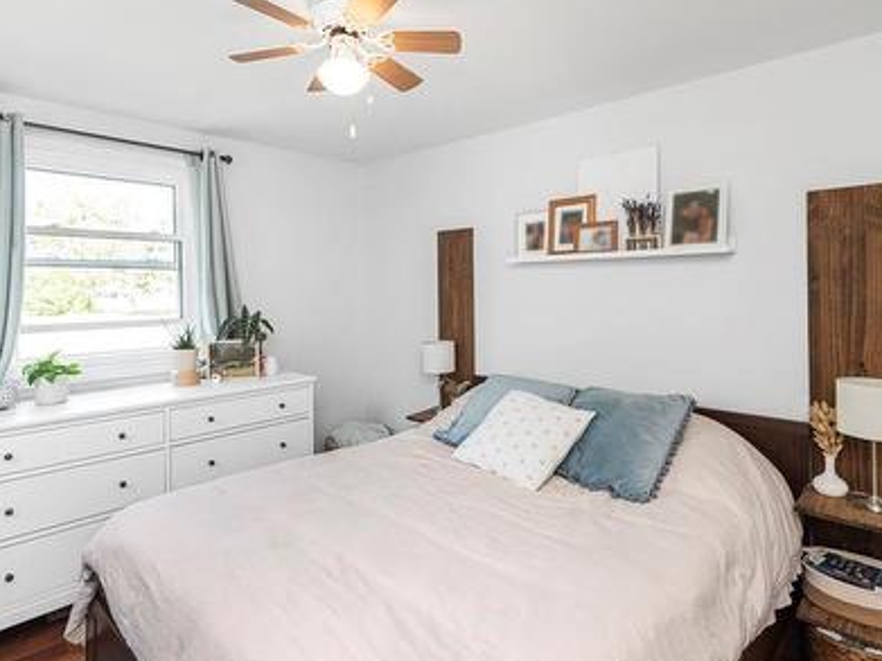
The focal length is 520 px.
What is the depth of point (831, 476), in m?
1.942
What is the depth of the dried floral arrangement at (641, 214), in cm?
250.2
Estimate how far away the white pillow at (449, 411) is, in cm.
272.7
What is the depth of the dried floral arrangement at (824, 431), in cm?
198.1
